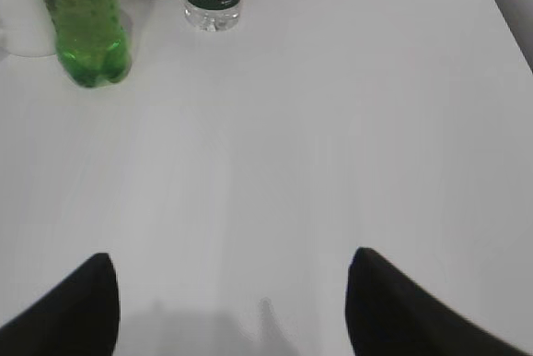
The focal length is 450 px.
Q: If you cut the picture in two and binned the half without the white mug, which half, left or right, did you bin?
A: right
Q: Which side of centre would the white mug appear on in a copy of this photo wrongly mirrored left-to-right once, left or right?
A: right
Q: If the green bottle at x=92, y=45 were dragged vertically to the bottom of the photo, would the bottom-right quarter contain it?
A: no
